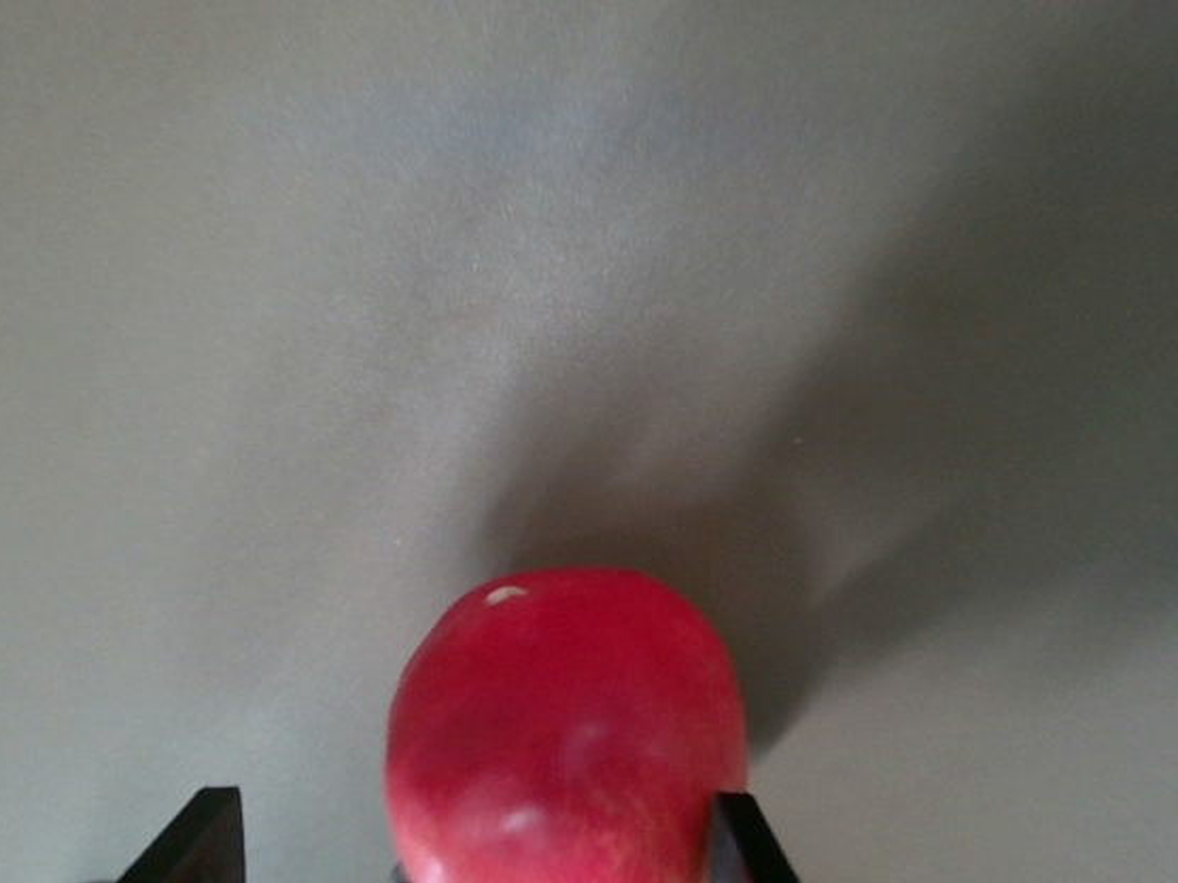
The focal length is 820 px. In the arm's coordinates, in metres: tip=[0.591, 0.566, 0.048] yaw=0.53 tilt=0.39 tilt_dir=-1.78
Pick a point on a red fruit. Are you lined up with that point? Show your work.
Red fruit: pixel (567, 731)
Going straight down, the gripper lands at: (484, 811)
Error right in the image ≈ 0.020 m
Error up in the image ≈ 0.034 m
Image right, in the arm's axes = (cos(yaw), sin(yaw)) = (cos(0.53), sin(0.53)) = (0.863, 0.506)
Image up, in the arm's axes = (-sin(yaw), cos(yaw)) = (-0.506, 0.863)
Move = error right × image right + error up × image up = 0.020 × (0.863, 0.506) + 0.034 × (-0.506, 0.863) = (0.000, 0.039) m
New position = tip + move = (0.591, 0.566) + (0.000, 0.039) = (0.591, 0.605) m
Distance to move = √(0.000² + 0.039²) = 0.039 m
Lined up (within 0.02 m)? 0.039 ≥ 0.02, so no
